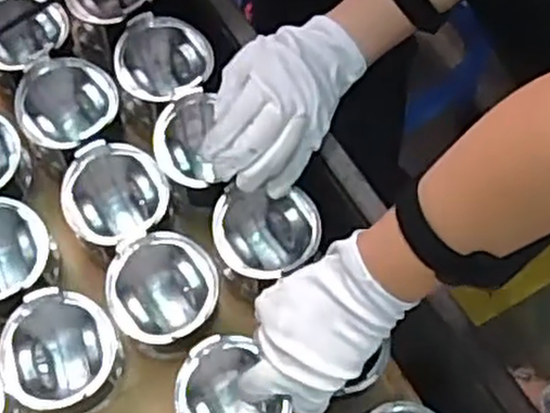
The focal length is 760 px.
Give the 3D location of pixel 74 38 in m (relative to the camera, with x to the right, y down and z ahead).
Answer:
(-0.184, -0.154, 0.687)

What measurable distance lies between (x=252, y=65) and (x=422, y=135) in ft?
2.625

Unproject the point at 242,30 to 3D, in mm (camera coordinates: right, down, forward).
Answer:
(-29, -158, 681)

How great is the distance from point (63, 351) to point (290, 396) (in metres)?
0.193

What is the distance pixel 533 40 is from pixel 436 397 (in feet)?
1.429

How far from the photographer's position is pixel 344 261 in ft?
1.611

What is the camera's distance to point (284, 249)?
0.634 metres

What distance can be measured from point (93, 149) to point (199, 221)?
0.362ft

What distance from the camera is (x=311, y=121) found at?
0.586 metres

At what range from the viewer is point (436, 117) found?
1.333 metres

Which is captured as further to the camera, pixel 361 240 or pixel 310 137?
pixel 310 137

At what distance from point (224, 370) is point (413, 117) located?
2.733 ft

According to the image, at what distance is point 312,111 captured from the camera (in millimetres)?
585

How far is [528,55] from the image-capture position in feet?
2.823

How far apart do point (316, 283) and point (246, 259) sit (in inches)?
3.86

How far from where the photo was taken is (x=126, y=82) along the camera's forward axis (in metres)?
0.626

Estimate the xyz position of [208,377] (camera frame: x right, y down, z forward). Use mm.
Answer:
(-52, 133, 598)

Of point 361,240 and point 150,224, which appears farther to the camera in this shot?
point 150,224

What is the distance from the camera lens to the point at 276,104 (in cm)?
56.7

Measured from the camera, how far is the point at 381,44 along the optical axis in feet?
2.116

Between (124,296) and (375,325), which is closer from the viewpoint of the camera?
(375,325)
